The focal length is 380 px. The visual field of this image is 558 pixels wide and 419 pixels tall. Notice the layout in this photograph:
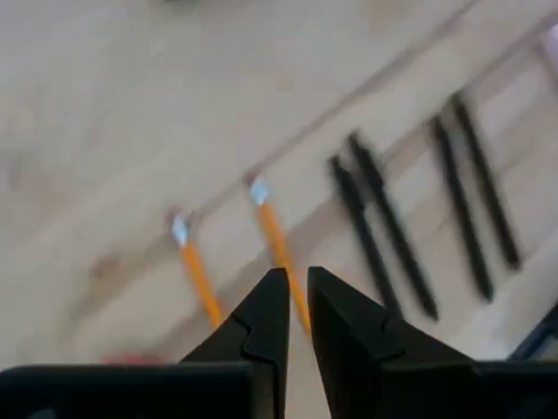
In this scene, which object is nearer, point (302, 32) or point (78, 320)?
point (78, 320)

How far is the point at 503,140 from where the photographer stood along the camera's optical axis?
0.310m

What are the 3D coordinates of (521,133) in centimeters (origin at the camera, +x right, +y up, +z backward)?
(19.7, 6.2, -31.5)

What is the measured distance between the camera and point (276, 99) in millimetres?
252

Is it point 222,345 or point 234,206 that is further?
point 234,206

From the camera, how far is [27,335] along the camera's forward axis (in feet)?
0.665

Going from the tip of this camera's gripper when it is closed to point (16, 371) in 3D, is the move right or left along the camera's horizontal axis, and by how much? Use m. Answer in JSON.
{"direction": "left", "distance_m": 0.029}

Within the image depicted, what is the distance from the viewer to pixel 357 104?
0.887ft

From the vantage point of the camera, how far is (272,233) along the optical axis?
0.813 ft

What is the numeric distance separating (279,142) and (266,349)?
0.202 m

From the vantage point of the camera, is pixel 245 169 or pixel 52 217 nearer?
pixel 52 217

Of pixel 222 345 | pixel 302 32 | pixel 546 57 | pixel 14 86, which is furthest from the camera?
pixel 546 57

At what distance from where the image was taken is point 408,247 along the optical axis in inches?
10.99

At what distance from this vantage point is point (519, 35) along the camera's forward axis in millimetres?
318

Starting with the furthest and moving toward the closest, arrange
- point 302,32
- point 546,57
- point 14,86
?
point 546,57, point 302,32, point 14,86

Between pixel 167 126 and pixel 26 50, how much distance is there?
89mm

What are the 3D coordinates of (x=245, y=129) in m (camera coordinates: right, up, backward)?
(-0.022, 0.052, -0.245)

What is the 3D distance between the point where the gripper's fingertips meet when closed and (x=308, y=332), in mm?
157

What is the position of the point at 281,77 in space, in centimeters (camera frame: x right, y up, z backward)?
(0.2, 8.9, -25.4)

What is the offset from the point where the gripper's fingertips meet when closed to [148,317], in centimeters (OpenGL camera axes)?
(-8.4, -4.5, -11.3)

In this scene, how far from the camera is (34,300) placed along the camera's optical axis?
204mm

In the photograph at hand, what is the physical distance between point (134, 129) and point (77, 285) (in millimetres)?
98

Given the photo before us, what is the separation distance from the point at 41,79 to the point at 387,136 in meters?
0.227

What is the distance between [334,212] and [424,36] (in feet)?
0.505

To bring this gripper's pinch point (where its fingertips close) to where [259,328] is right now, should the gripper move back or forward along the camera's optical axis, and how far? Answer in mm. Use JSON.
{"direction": "back", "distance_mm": 41}

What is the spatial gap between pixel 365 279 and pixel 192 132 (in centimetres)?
15.5

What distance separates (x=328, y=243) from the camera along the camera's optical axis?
0.260 metres
